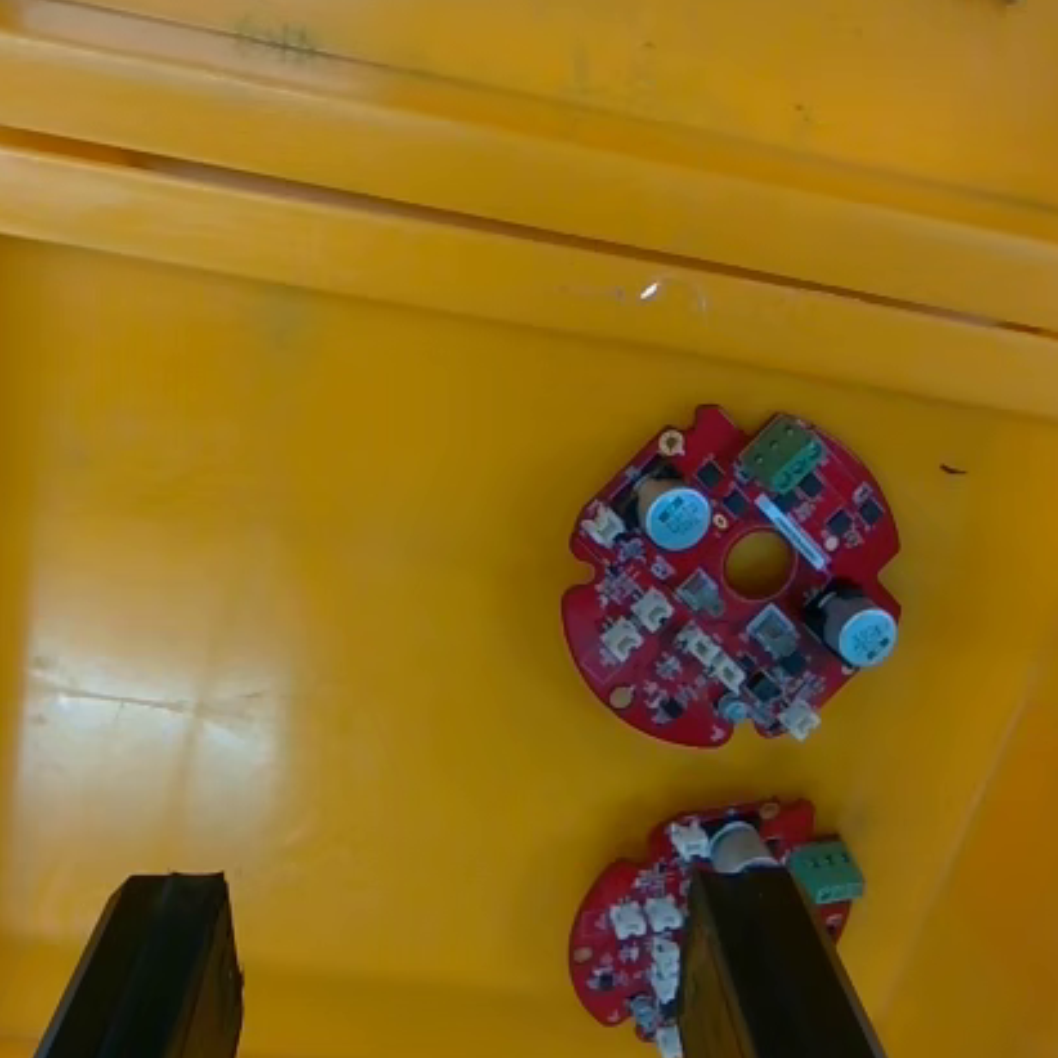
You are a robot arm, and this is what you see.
> Estimate the distance between the camera and the round red circuit board @ column 670, row 642. (Unit: meters) Answer in a sentence.
Looking through the camera, the round red circuit board @ column 670, row 642 is about 0.261 m away.
> Looking at the picture, what's the actual width of the round red circuit board @ column 670, row 642 (meters)? Answer in a sentence.
In reality, the round red circuit board @ column 670, row 642 is 0.089 m wide.
